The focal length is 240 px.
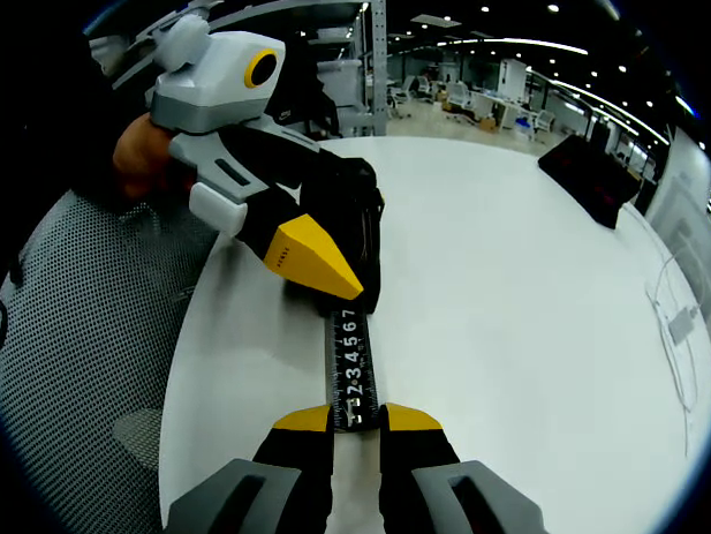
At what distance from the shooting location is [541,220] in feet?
0.82

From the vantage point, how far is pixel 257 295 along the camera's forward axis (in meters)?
0.18

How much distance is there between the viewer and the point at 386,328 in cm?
15.8

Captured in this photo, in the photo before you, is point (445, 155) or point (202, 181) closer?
point (202, 181)

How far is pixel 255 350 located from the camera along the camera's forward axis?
15.0cm

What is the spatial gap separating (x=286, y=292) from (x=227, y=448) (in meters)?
0.12

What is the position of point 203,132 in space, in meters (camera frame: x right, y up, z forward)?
(-0.091, 0.083, 0.109)

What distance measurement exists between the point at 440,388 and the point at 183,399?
0.568ft

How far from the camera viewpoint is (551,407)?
10.5cm

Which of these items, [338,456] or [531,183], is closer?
[338,456]

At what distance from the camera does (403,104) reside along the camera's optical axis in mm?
3592

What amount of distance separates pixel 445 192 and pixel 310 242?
0.23m

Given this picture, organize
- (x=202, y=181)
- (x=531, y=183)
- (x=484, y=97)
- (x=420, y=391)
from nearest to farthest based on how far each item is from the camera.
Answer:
(x=202, y=181) < (x=420, y=391) < (x=531, y=183) < (x=484, y=97)

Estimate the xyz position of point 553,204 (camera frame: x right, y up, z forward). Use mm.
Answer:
(315, 107, 287)

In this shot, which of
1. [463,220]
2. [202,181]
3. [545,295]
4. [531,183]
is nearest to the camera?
[202,181]

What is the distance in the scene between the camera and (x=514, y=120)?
297.7 cm

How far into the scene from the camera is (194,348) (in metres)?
0.15

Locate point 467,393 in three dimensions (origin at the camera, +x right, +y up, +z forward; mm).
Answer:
(68, -76, 123)

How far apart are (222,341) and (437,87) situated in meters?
5.10

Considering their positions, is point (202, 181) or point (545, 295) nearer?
point (202, 181)

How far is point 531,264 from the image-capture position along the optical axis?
0.642ft

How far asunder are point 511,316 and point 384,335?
10.2 cm

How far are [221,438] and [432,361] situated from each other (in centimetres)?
14.3
